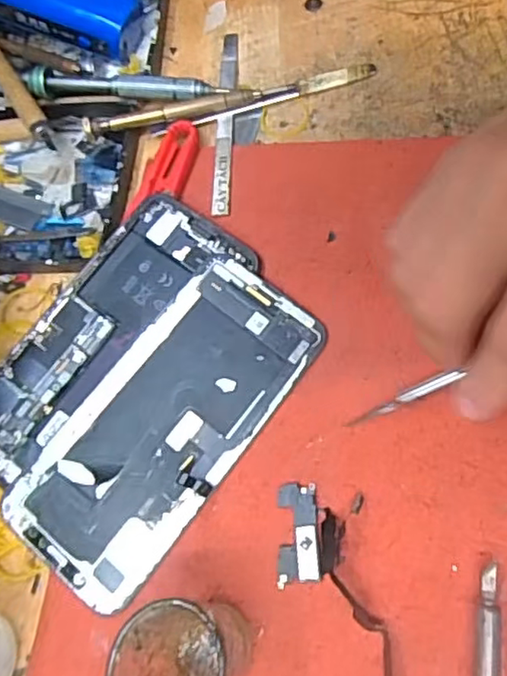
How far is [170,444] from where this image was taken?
26.9 centimetres

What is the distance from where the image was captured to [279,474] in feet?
0.85

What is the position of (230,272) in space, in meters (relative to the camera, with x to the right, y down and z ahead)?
(-0.010, -0.031, 0.283)

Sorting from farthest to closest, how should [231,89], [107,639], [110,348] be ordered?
[231,89] > [110,348] > [107,639]

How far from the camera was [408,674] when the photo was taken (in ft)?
0.75

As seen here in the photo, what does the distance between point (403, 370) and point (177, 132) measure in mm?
175

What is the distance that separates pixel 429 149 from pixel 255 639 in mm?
222

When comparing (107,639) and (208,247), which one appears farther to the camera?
(208,247)

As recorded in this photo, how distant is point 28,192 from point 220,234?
12.0 centimetres

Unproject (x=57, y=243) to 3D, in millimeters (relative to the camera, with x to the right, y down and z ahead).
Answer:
(-98, -49, 319)

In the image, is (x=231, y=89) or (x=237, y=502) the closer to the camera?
(x=237, y=502)

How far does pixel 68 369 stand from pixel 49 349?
1.4 centimetres

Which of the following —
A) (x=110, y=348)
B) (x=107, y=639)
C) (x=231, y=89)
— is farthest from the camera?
(x=231, y=89)

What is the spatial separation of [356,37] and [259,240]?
0.457 ft

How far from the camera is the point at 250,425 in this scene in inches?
10.54

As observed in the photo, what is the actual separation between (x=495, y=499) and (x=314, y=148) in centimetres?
18.3

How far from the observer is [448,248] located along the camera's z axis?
192 mm

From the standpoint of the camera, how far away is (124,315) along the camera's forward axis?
290 millimetres

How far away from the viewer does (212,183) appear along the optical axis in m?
0.31

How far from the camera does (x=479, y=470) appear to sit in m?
0.24

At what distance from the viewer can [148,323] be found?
28.7 centimetres

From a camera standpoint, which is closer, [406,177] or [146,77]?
[406,177]

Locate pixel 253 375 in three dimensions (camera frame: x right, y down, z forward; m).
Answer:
(0.001, 0.015, 0.271)
